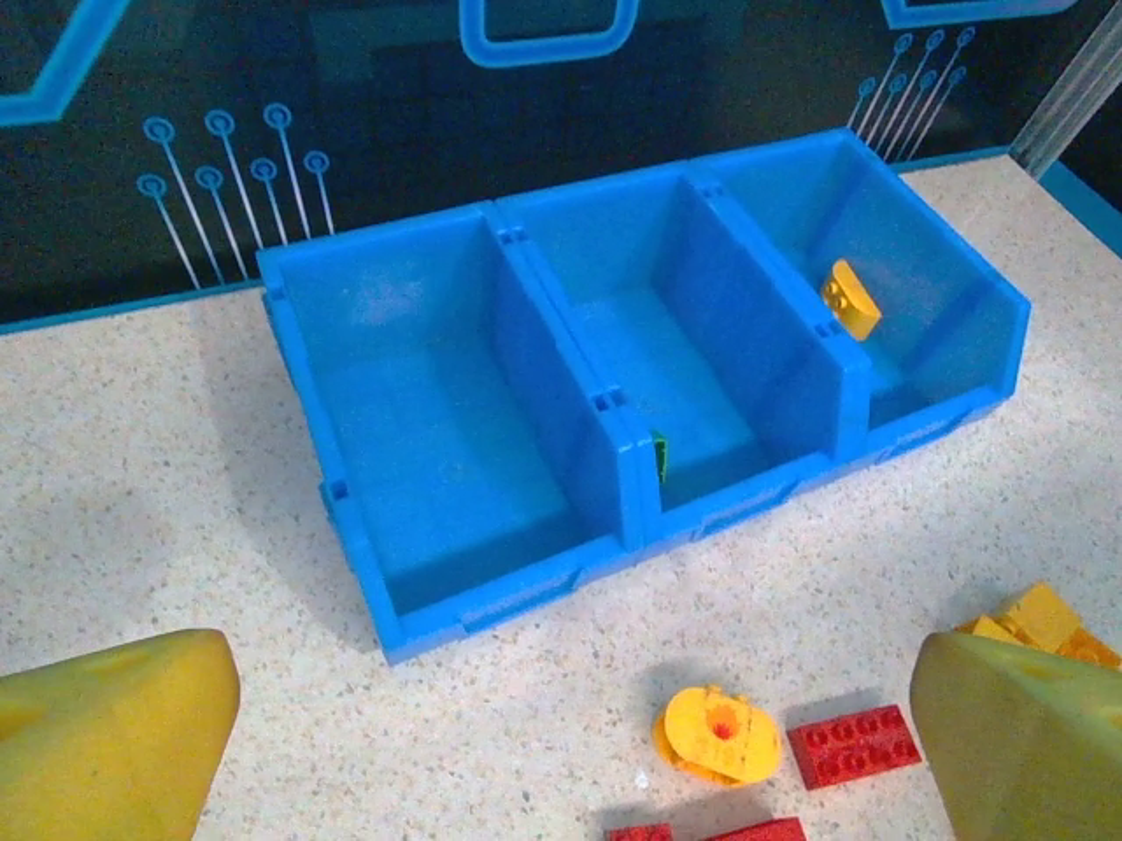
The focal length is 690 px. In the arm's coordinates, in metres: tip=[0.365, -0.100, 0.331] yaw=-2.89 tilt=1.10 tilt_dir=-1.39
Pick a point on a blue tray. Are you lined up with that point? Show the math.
Blue tray: pixel (493, 358)
Where the gripper would land if it went straight down: (491, 838)
Gap right in the image ≈ -0.022 m
Gap up in the image ≈ 0.309 m
Image right, in the arm's axes = (cos(yaw), sin(yaw)) = (cos(-2.89), sin(-2.89)) = (-0.969, -0.249)
Image up, in the arm's axes = (-sin(yaw), cos(yaw)) = (0.249, -0.969)
Move = gap right × image right + gap up × image up = -0.022 × (-0.969, -0.249) + 0.309 × (0.249, -0.969) = (0.098, -0.294) m
New position = tip + move = (0.365, -0.100) + (0.098, -0.294) = (0.463, -0.394) m
Length of the move = √(0.098² + (-0.294)²) = 0.310 m
Lined up (within 0.02 m)? 0.310 ≥ 0.02, so no
